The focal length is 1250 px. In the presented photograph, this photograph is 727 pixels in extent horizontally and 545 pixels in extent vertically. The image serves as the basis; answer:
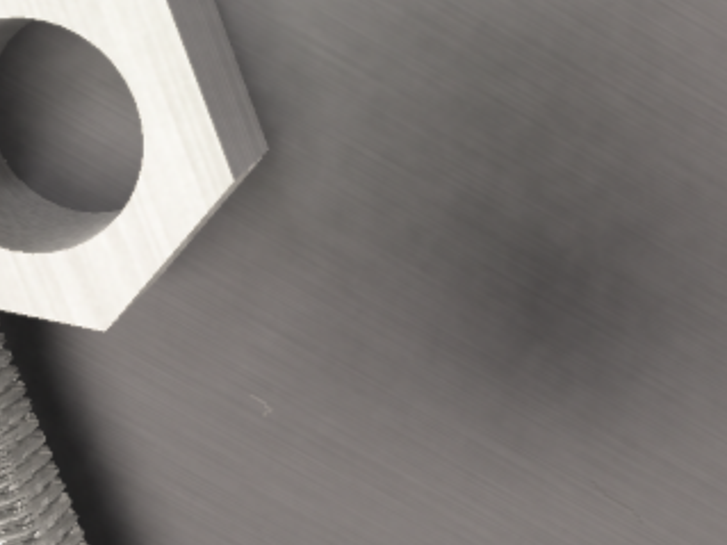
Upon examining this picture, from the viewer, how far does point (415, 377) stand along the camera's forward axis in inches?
6.14

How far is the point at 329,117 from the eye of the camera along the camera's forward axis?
0.149m

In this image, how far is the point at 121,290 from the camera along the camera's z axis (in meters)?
0.135

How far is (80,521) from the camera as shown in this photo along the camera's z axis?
6.54 inches

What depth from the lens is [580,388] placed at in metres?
0.154

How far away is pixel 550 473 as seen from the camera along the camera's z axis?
15.7 cm
